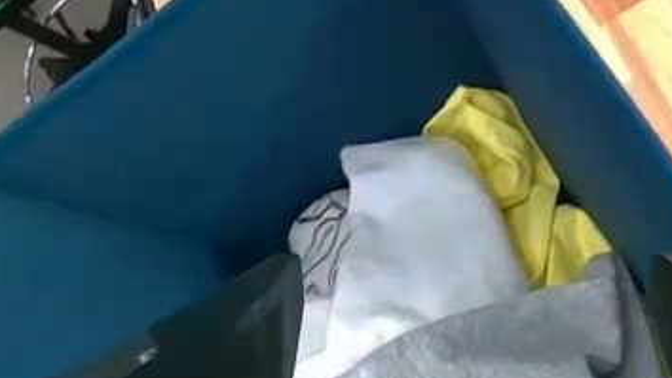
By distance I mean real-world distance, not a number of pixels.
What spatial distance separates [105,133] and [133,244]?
85mm

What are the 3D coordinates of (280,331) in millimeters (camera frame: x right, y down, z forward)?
(-8, 21, 95)

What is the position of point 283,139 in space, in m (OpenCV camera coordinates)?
(-0.028, -0.028, 0.358)

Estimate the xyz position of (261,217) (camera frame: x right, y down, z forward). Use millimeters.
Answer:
(-47, 18, 415)

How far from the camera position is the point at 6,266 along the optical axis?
31.0 cm

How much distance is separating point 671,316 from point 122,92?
0.26 m

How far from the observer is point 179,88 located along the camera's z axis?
30.2 cm

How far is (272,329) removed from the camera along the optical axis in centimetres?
9.1

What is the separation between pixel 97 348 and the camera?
0.32 m

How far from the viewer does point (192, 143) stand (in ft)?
1.11

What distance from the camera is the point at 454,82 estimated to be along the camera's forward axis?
352 mm

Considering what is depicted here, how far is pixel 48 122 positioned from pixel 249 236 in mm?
163

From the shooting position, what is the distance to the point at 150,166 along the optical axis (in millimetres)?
344

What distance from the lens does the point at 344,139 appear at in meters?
0.37

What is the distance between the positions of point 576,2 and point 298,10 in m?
0.27

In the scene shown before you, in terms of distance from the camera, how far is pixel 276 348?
94 millimetres
